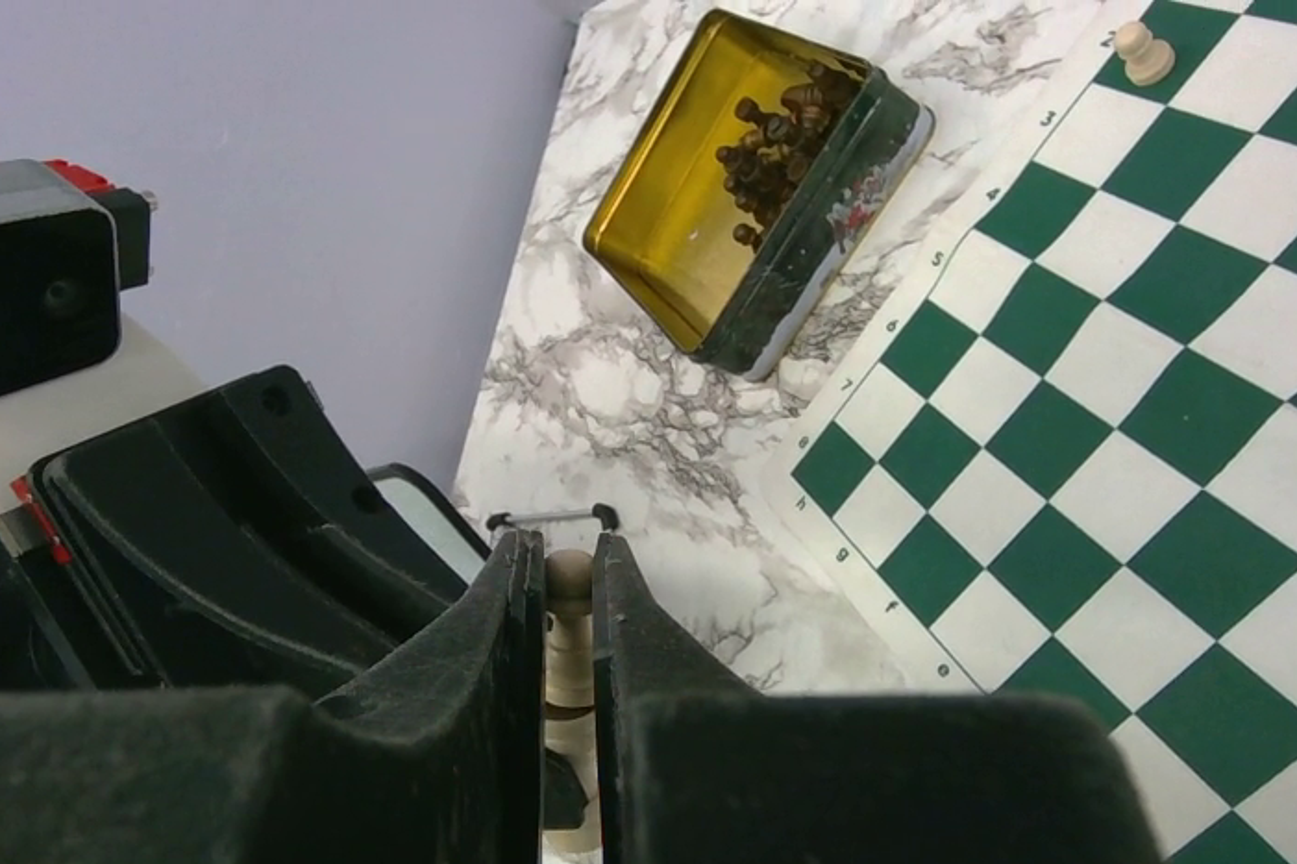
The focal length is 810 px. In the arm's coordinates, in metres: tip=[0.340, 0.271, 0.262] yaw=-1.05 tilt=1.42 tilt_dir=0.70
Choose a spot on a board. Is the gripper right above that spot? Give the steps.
Board: at (1074, 480)
Spot straight below the gripper: (1124, 687)
Offset right in the picture ≈ 0.005 m (measured in the arm's xy plane; from this camera angle, the point appears left of the landing spot)
Offset up in the picture ≈ 0.079 m
Picture right, in the arm's axes = (cos(yaw), sin(yaw)) = (cos(-1.05), sin(-1.05)) = (0.498, -0.867)
Picture up, in the arm's axes = (-sin(yaw), cos(yaw)) = (0.867, 0.498)
Move = offset right × picture right + offset up × picture up = 0.005 × (0.498, -0.867) + 0.079 × (0.867, 0.498) = (0.071, 0.035) m
Goal = tip + move = (0.340, 0.271) + (0.071, 0.035) = (0.411, 0.306) m
Length of the move = √(0.071² + 0.035²) = 0.079 m
Lined up (within 0.02 m)? 0.079 ≥ 0.02, so no
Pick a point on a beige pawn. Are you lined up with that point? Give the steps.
Beige pawn: at (1144, 50)
Spot straight below the gripper: (1124, 687)
Offset right in the picture ≈ 0.083 m
Offset up in the picture ≈ 0.228 m
Picture right, in the arm's axes = (cos(yaw), sin(yaw)) = (cos(-1.05), sin(-1.05)) = (0.498, -0.867)
Picture up, in the arm's axes = (-sin(yaw), cos(yaw)) = (0.867, 0.498)
Move = offset right × picture right + offset up × picture up = 0.083 × (0.498, -0.867) + 0.228 × (0.867, 0.498) = (0.239, 0.042) m
Goal = tip + move = (0.340, 0.271) + (0.239, 0.042) = (0.579, 0.313) m
Length of the move = √(0.239² + 0.042²) = 0.243 m
Lined up (within 0.02 m)? 0.243 ≥ 0.02, so no
